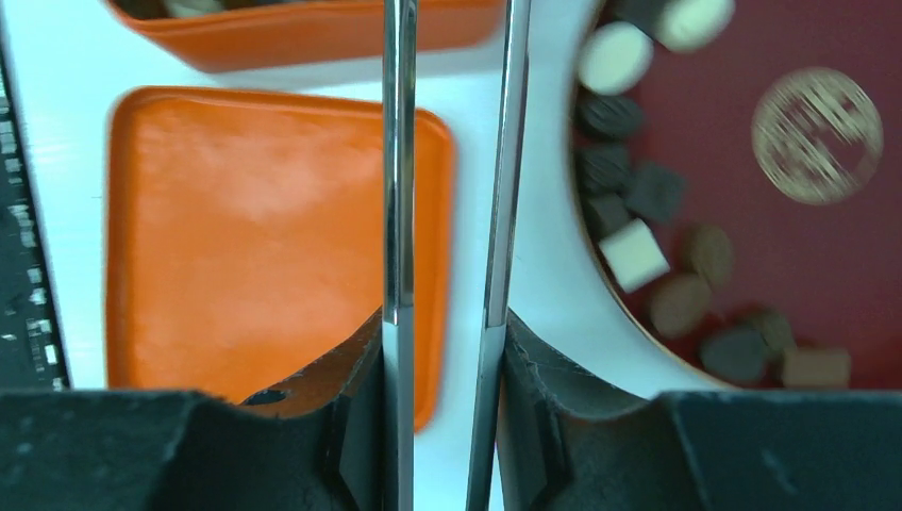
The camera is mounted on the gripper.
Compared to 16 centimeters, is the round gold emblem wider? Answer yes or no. no
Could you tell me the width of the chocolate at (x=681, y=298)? 3.6 centimeters
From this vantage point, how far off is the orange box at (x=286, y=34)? 21.4 centimeters
